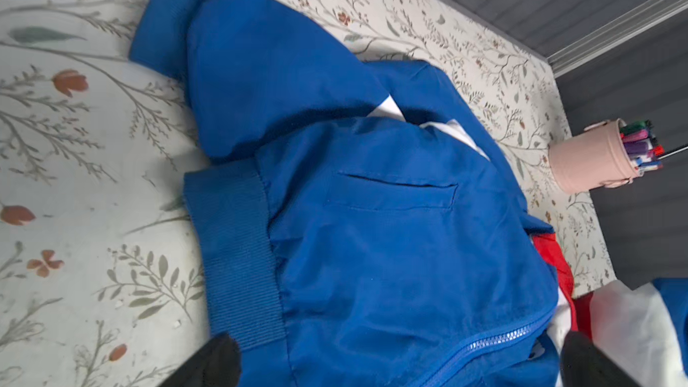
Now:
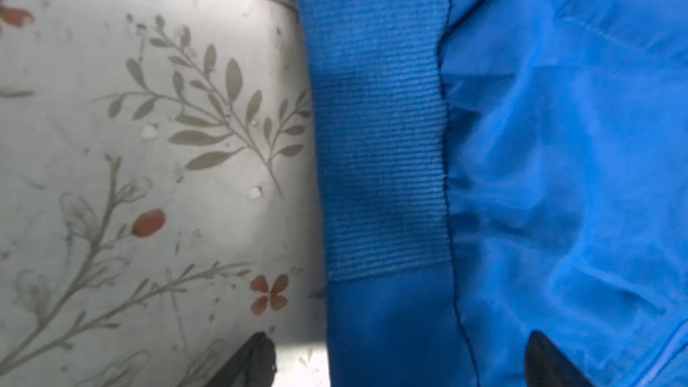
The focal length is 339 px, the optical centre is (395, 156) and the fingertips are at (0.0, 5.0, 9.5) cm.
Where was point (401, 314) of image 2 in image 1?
[257, 370]
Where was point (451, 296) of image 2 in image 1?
[285, 356]
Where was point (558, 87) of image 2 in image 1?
[334, 234]
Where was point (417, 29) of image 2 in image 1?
[254, 223]
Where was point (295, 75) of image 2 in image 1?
[196, 255]
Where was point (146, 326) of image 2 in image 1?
out of view
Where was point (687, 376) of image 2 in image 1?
[481, 385]
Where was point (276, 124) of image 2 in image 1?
[188, 283]
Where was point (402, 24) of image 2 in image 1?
[246, 223]
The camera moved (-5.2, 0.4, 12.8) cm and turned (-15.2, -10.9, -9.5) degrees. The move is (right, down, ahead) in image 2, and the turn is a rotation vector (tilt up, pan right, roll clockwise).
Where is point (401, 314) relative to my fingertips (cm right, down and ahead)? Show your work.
Same point in image 1: (257, 370)
Lens distortion: small
Without the rotation = (257, 370) rotated by (15.2, 10.9, 9.5) degrees = (317, 236)
Shift in x = 317 − 401 = -84 px
Pixels from centre = 317 − 395 = -78 px
Depth = (focal length × move right − pixels from centre × move ahead) / shift = (339 × (-5.2) − (-78) × 12.8) / (-84) = (-1762.8 − (-998.4)) / (-84) = -764.4 / (-84) = 9.1 cm
Right of the camera ≈ 0.2 cm
Down from the camera ≈ 4.0 cm
From the fingertips = (right, down, depth) − fingertips = (0.2, 4.0, 9.1) − (0.0, 5.0, 9.5) = (0.2, -1.0, -0.4) cm
Would the fingertips close on that exact spot? maybe
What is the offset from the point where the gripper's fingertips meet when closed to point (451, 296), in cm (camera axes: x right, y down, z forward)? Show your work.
Same point in image 1: (285, 356)
Lens distortion: small
Without the rotation = (285, 356) rotated by (15.2, 10.9, 9.5) degrees = (340, 231)
Shift in x = 340 − 451 = -111 px
Pixels from centre = 340 − 395 = -55 px
Depth = (focal length × move right − pixels from centre × move ahead) / shift = (339 × (-5.2) − (-55) × 12.8) / (-111) = (-1762.8 − (-704)) / (-111) = -1058.8 / (-111) = 9.5 cm
Right of the camera ≈ 1.6 cm
Down from the camera ≈ 3.7 cm
From the fingertips = (right, down, depth) − fingertips = (1.6, 3.7, 9.5) − (0.0, 5.0, 9.5) = (1.6, -1.3, 0.0) cm
Would the fingertips close on that exact spot? maybe
